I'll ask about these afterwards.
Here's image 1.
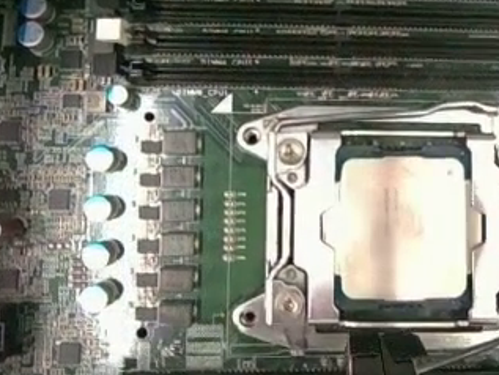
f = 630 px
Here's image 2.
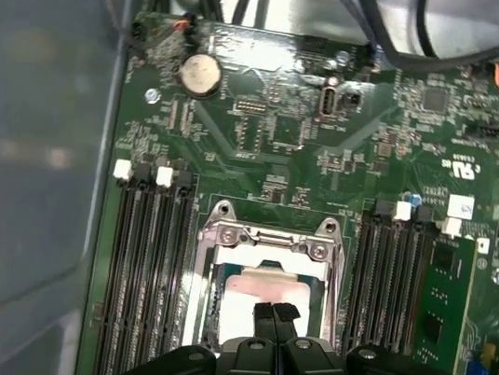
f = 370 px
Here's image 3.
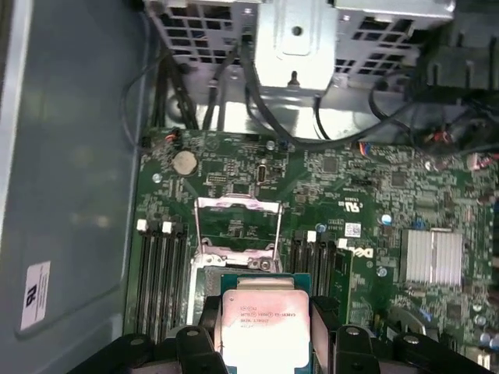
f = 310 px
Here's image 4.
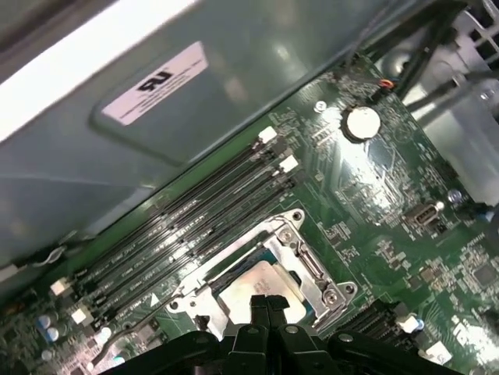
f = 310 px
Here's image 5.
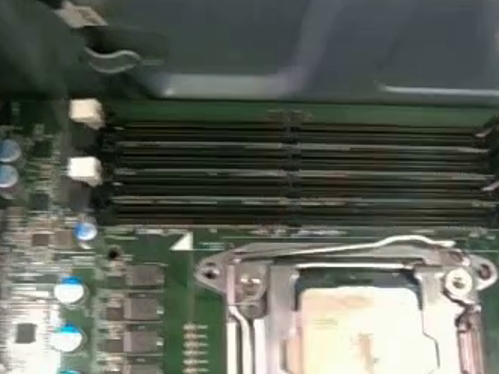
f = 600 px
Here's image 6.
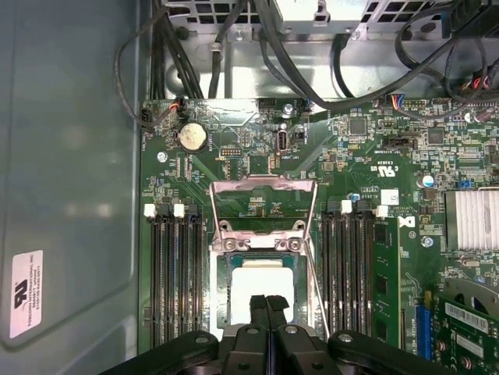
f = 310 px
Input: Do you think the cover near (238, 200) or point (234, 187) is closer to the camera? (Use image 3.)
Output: I'd say the cover near (238, 200).
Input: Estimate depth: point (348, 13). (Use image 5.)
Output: Roughly 17.9 cm from the viewpoint.
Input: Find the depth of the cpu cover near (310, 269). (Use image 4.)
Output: Depth: 18.7 cm.
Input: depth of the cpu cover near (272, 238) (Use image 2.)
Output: Its depth is about 18.7 cm.
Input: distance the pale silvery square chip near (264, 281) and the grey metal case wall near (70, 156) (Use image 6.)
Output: ~14.3 cm
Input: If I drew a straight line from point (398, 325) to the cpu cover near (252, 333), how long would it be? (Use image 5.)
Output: 4.7 cm
